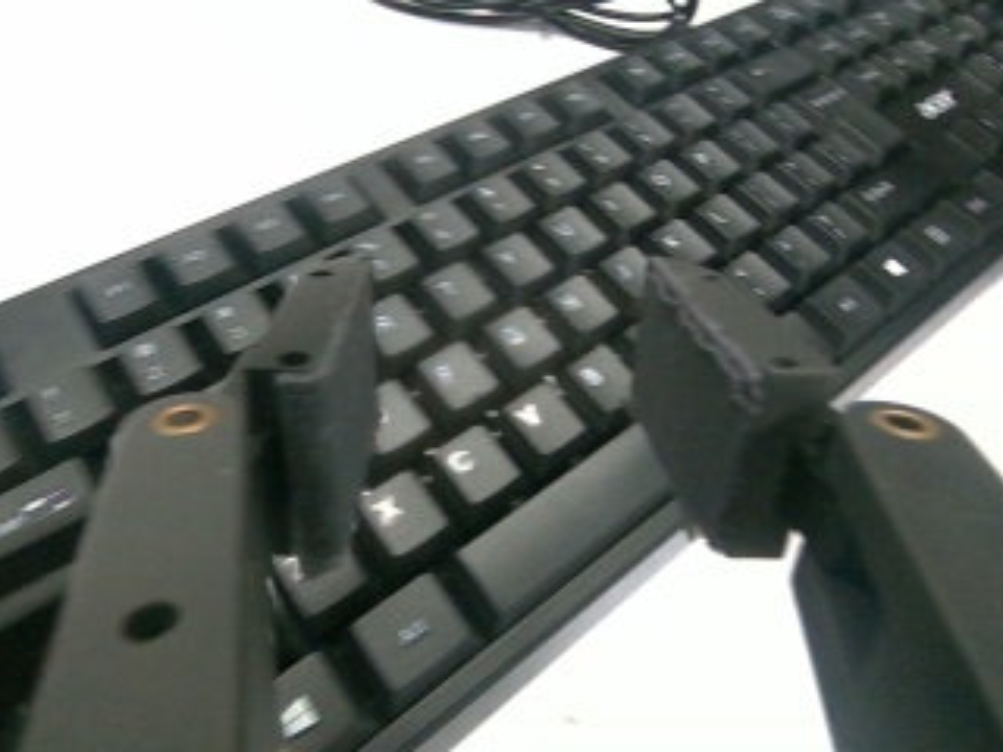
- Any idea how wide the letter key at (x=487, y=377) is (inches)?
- roughly 0.5 in
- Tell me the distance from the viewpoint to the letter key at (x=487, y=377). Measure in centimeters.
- roughly 15.1 cm
